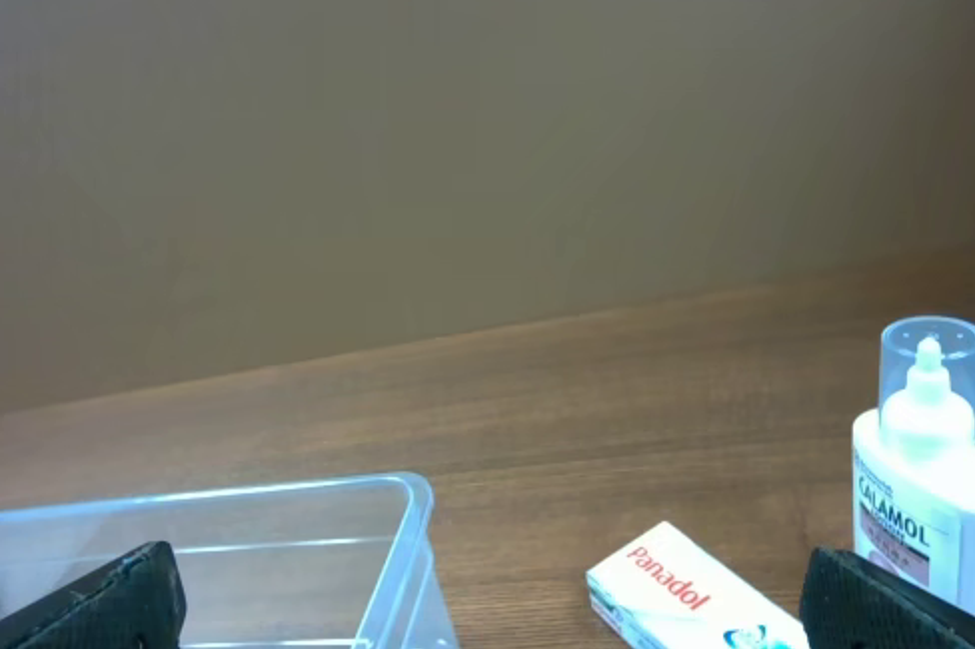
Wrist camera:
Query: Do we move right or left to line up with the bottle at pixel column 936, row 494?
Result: I'm going with right.
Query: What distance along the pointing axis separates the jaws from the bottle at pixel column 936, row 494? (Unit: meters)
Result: 0.101 meters in the pointing direction.
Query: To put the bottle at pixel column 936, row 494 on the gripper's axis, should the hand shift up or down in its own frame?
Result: Shift down.
